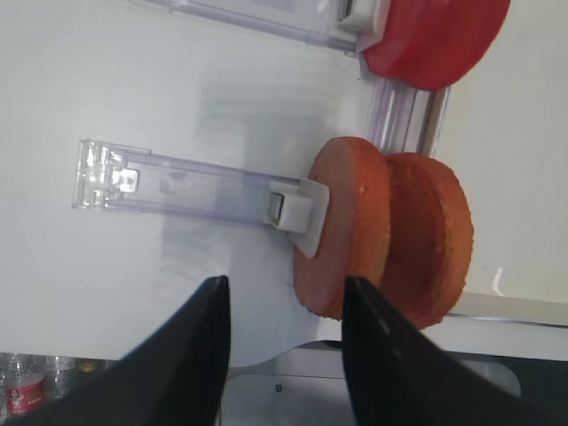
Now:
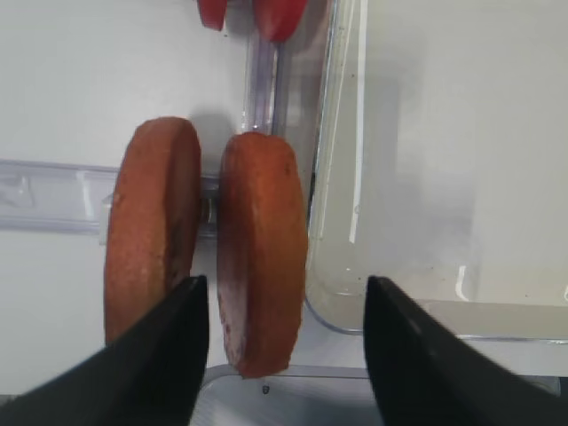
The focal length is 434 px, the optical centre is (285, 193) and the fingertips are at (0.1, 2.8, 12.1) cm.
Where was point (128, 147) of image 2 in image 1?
[353, 155]
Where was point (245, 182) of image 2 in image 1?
[424, 185]
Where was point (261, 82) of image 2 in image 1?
[380, 116]
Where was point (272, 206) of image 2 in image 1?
[452, 203]
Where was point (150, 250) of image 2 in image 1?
[385, 226]
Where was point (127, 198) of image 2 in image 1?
[369, 190]
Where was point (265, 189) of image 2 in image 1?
[445, 191]
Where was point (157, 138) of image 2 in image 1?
[370, 150]
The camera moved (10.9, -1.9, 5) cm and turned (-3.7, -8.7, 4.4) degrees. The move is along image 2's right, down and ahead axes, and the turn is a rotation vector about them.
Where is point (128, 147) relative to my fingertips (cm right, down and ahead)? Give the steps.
Match in image 1: (353, 155)
Lens distortion: small
Corrected for the turn = (353, 155) rotated by (3.7, 8.7, -4.4) degrees = (419, 117)
Parallax in x = 419 - 128 = 291 px
Pixels from centre = 419 - 285 = 134 px
Depth = (focal length * move right - pixels from centre * move ahead) / parallax = (434 * 10.9 - 134 * 5) / 291 = (4730.6 - 670) / 291 = 4060.6 / 291 = 14.0 cm
Right of the camera = (x - centre x) * depth / focal length = (128 - 285) * 14.0 / 434 = -5.1 cm
Down from the camera = (y - centre y) * depth / focal length = (147 - 193) * 14.0 / 434 = -1.5 cm
From the fingertips = (right, down, depth) - fingertips = (-5.1, -1.5, 14.0) - (0.1, 2.8, 12.1) = (-5.2, -4.3, 1.9) cm
Between the fingers? no
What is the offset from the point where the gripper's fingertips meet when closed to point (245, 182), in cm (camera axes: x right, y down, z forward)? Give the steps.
Match in image 1: (424, 185)
Lens distortion: small
Corrected for the turn = (424, 185) rotated by (3.7, 8.7, -4.4) degrees = (499, 141)
Parallax in x = 499 - 245 = 254 px
Pixels from centre = 499 - 285 = 214 px
Depth = (focal length * move right - pixels from centre * move ahead) / parallax = (434 * 10.9 - 214 * 5) / 254 = (4730.6 - 1070) / 254 = 3660.6 / 254 = 14.4 cm
Right of the camera = (x - centre x) * depth / focal length = (245 - 285) * 14.4 / 434 = -1.3 cm
Down from the camera = (y - centre y) * depth / focal length = (182 - 193) * 14.4 / 434 = -0.4 cm
From the fingertips = (right, down, depth) - fingertips = (-1.3, -0.4, 14.4) - (0.1, 2.8, 12.1) = (-1.4, -3.2, 2.3) cm
Between the fingers? no
